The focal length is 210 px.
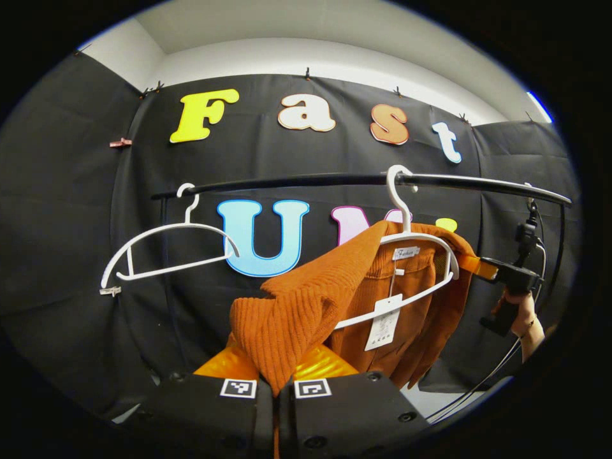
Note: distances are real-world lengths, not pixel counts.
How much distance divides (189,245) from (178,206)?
171mm

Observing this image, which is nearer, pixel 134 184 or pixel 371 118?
pixel 134 184

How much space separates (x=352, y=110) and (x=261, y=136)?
1.416 ft

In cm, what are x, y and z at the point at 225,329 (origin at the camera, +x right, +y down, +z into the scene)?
(-29.8, 44.5, 66.2)

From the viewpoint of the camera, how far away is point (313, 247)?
715 mm

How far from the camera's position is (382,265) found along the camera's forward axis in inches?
8.79

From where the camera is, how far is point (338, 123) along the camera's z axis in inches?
29.12

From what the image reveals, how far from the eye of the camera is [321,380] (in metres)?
0.064

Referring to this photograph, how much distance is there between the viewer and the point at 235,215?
671 mm

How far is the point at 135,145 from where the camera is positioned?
2.025 ft

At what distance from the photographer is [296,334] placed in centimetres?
9.3

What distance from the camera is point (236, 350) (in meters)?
0.089

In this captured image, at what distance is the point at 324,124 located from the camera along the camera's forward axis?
2.408 ft

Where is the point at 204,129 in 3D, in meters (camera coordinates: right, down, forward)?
(-0.393, -0.468, 0.662)

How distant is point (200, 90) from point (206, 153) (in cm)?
46.4

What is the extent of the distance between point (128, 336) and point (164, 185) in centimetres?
83.8

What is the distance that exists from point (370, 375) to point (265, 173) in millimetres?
718

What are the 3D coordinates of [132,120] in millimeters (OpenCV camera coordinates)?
(-864, -667, 612)

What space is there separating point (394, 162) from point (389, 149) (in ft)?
0.219
